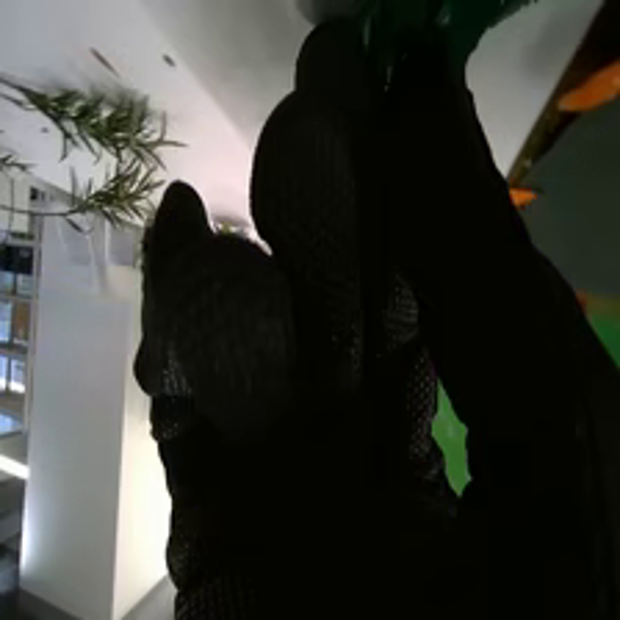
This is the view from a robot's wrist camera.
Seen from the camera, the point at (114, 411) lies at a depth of 290.2 cm.
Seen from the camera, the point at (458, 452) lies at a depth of 127.6 cm.
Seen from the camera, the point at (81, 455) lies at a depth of 294.4 cm.
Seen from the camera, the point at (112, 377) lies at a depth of 291.3 cm.
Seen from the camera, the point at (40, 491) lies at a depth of 301.7 cm.
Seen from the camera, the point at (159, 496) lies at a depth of 329.0 cm.
